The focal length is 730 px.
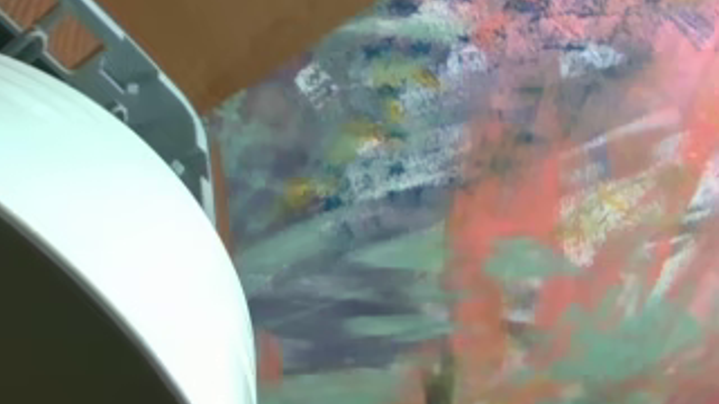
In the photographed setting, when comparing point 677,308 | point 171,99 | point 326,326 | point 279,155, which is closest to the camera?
point 171,99

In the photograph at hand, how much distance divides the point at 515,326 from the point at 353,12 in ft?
1.824

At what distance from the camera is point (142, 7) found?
0.659 metres

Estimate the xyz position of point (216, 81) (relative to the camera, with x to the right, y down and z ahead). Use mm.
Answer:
(-144, -120, 726)

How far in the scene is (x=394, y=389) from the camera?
111.3 centimetres

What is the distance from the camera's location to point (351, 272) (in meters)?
0.951

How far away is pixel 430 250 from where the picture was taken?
0.953m

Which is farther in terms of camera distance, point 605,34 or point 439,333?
point 439,333

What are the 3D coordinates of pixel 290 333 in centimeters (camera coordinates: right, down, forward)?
(-9.6, 18.1, 99.6)

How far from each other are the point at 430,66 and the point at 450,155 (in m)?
0.121

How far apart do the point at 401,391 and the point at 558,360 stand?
239 millimetres

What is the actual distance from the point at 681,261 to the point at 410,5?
56.0cm

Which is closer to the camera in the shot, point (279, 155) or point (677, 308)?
point (279, 155)

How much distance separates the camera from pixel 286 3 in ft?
2.274

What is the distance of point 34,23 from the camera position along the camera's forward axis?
0.372 meters

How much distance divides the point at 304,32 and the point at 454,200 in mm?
303

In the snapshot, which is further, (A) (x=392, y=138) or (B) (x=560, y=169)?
(B) (x=560, y=169)

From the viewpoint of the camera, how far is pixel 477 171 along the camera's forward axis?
2.923 feet

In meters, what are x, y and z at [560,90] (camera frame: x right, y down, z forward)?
(0.214, -0.120, 0.844)

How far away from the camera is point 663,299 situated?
3.579 ft

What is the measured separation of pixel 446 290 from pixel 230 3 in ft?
1.653

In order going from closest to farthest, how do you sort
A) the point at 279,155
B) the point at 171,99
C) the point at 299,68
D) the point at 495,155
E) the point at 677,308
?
the point at 171,99
the point at 299,68
the point at 279,155
the point at 495,155
the point at 677,308

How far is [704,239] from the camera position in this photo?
102.9 centimetres
